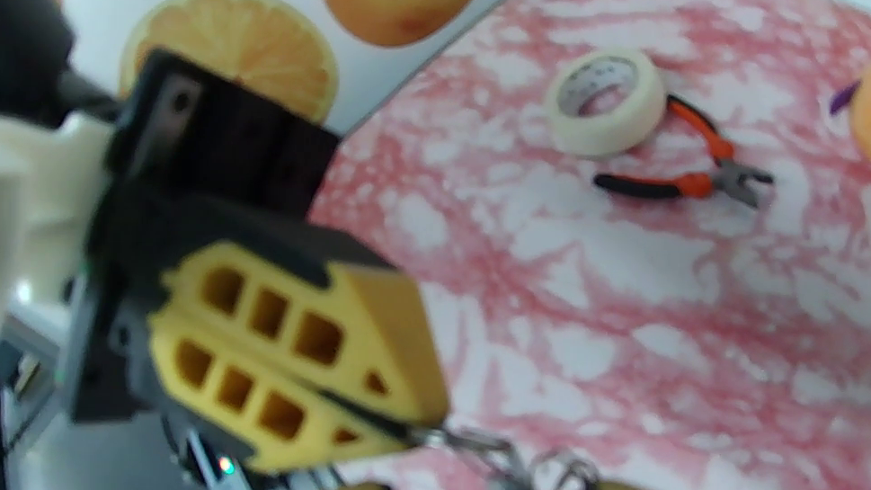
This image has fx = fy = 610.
To make the centring error on the tape roll worse, should the camera be rotated right or left?
left
If someone blew on the tape roll from the side facing the middle of the photo, which way would it drift in the image, right or left?
right
